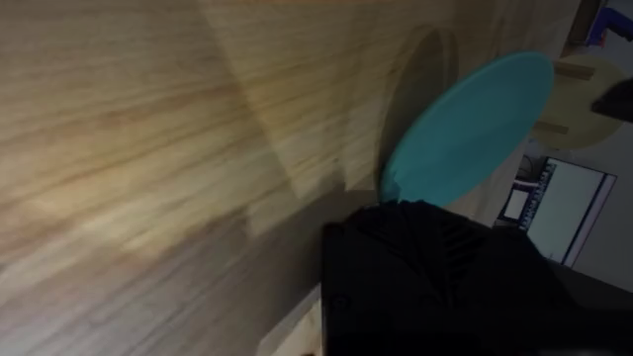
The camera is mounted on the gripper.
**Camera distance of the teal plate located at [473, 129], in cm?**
Around 19.7 centimeters

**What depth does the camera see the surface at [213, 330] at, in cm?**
Around 11.8 centimeters

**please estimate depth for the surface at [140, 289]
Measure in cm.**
Around 8.9 centimeters

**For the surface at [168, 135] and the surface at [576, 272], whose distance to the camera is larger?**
The surface at [576, 272]

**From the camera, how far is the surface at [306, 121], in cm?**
Around 12.1 centimeters

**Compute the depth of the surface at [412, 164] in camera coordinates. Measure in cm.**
Around 19.3 centimeters

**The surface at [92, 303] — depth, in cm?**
Around 7.9 centimeters

